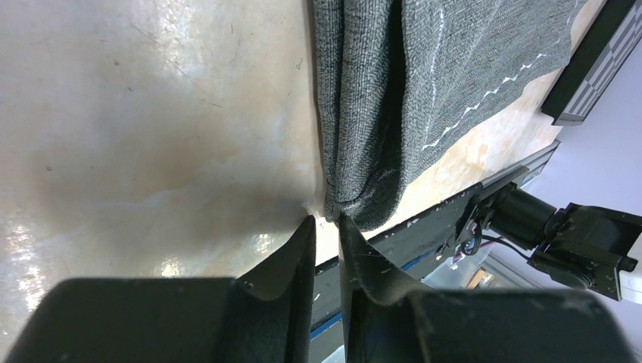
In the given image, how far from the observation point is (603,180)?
1.929 feet

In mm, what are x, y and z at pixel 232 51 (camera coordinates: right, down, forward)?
(-24, -33, 82)

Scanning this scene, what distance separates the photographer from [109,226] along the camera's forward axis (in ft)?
0.277

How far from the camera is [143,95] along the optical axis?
7.3cm

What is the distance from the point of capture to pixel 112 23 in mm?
63

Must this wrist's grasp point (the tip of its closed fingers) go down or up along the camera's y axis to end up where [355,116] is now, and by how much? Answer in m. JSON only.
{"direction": "up", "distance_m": 0.042}

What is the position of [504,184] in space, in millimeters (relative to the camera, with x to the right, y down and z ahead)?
(217, 4, 396)

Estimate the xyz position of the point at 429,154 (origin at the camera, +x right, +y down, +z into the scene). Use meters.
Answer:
(0.058, -0.015, 0.184)

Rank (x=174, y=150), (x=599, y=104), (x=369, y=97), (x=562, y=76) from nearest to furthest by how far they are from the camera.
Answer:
1. (x=174, y=150)
2. (x=369, y=97)
3. (x=562, y=76)
4. (x=599, y=104)

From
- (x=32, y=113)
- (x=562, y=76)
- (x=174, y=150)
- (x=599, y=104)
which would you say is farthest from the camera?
(x=599, y=104)

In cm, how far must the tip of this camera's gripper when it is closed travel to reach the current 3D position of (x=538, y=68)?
20.4

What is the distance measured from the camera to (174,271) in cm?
10.9

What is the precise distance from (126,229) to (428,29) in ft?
0.370

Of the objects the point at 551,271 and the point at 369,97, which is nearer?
the point at 369,97

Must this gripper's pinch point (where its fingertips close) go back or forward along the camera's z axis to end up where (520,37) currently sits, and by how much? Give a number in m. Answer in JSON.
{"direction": "forward", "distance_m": 0.043}

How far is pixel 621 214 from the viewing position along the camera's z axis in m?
0.332

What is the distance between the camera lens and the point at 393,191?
0.489 ft

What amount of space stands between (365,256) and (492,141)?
9.88 inches

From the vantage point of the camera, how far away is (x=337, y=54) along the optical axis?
4.05 inches

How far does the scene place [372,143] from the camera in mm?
131

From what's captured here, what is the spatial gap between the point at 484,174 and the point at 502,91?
149mm

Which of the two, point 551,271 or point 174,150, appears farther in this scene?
point 551,271

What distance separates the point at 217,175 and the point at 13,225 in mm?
47

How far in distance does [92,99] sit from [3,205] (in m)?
0.028

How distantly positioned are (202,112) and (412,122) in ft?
0.257

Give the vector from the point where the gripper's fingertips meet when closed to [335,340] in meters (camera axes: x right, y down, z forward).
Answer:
(0.007, 0.107, 0.109)

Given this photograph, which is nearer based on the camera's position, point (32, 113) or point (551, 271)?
point (32, 113)
